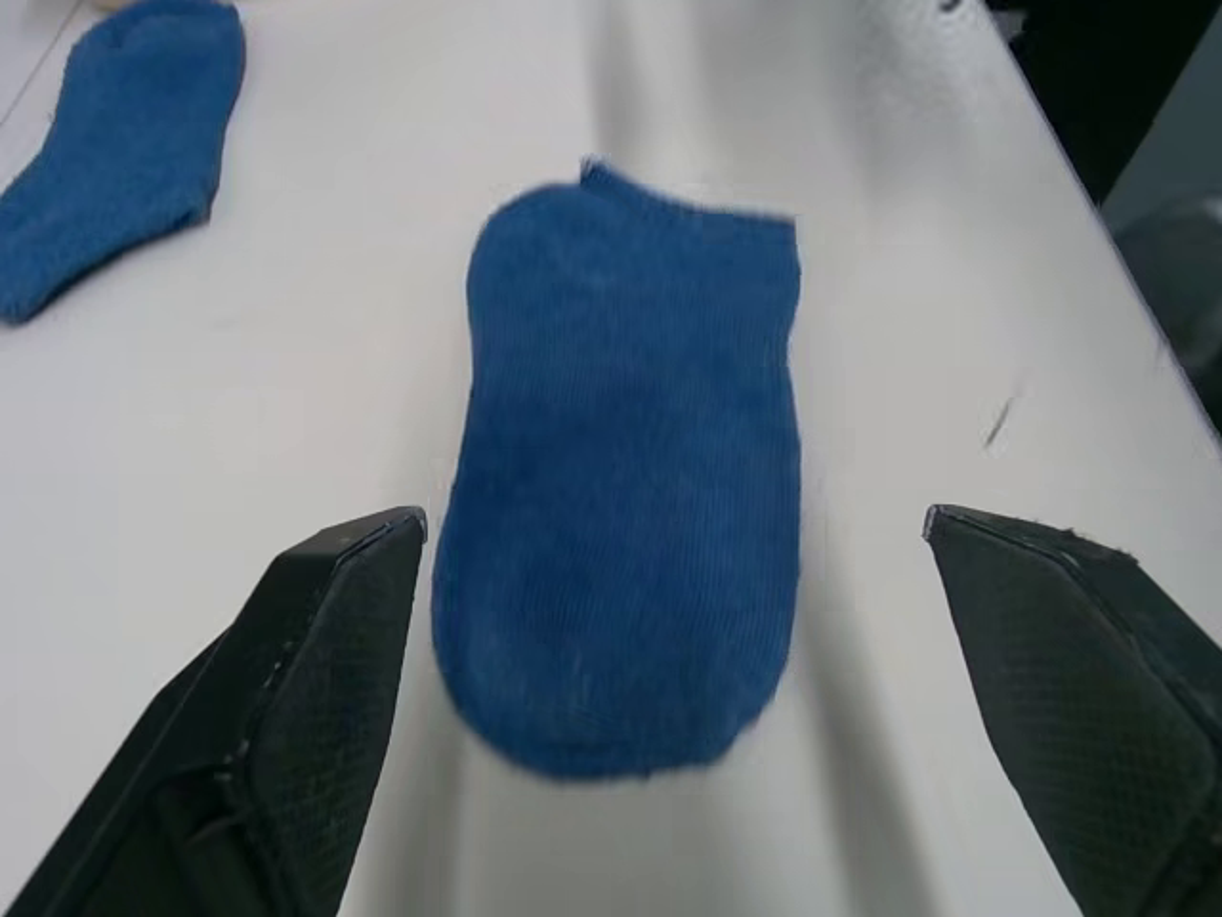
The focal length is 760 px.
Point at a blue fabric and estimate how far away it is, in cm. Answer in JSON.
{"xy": [617, 568], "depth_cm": 15.3}
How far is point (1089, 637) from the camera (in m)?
0.069
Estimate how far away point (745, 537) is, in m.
0.153
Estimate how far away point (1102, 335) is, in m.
0.186
